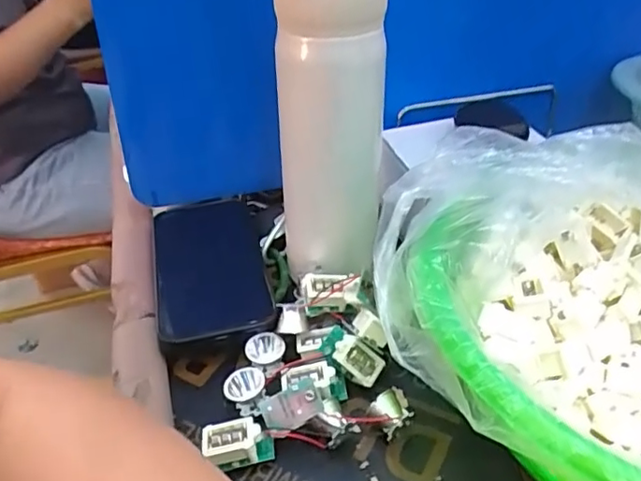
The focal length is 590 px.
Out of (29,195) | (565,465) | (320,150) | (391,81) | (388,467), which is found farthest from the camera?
(29,195)

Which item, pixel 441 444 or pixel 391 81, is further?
pixel 391 81

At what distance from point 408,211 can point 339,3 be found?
11.3cm

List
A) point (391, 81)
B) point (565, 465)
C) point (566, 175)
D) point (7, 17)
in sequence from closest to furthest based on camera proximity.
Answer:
point (565, 465)
point (566, 175)
point (391, 81)
point (7, 17)

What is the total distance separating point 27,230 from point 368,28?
0.827 m

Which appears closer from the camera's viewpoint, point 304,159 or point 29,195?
point 304,159

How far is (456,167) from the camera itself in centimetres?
27.8

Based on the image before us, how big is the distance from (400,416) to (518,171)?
0.138 m

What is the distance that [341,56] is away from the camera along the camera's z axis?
316mm

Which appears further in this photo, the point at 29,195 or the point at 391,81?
the point at 29,195

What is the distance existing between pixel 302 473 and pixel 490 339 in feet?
0.382

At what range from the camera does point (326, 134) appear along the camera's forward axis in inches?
13.98

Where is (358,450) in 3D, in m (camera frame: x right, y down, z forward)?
(0.020, 0.110, 0.314)

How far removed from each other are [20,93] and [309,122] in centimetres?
71.6

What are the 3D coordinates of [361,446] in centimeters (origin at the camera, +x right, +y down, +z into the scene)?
(2.2, 10.8, 31.5)

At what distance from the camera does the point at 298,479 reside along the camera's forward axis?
300 millimetres

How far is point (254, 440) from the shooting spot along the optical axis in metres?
0.300

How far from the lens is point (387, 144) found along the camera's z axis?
458 mm

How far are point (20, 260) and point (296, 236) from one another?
2.333ft

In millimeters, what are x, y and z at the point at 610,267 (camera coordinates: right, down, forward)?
(153, 14, 318)

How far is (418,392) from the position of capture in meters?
0.344

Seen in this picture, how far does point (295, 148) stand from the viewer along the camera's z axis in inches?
14.95

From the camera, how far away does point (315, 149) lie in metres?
0.368
